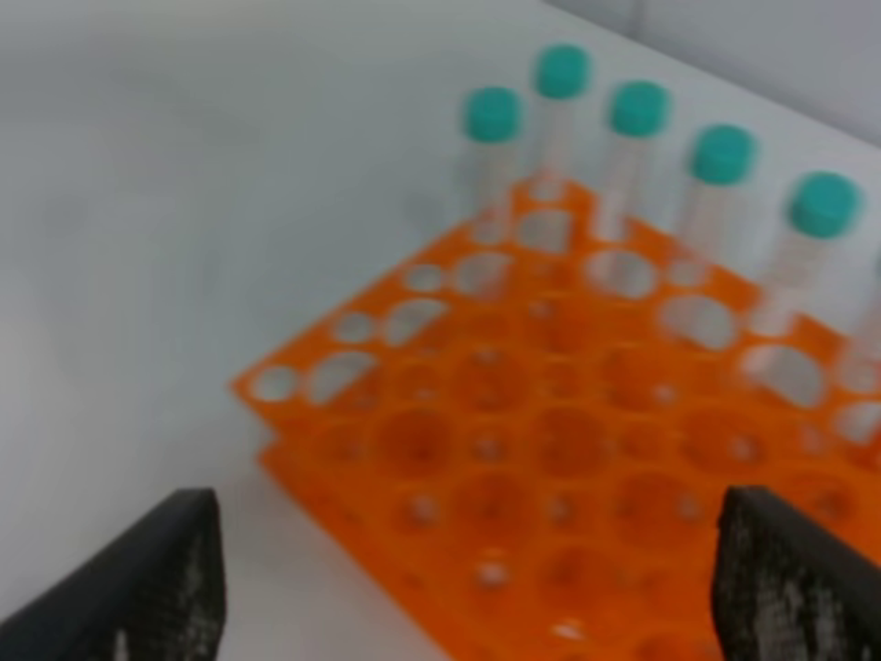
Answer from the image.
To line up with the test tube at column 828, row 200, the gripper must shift right.
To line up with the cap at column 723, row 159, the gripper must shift right.
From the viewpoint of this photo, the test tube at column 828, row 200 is 268 millimeters away.
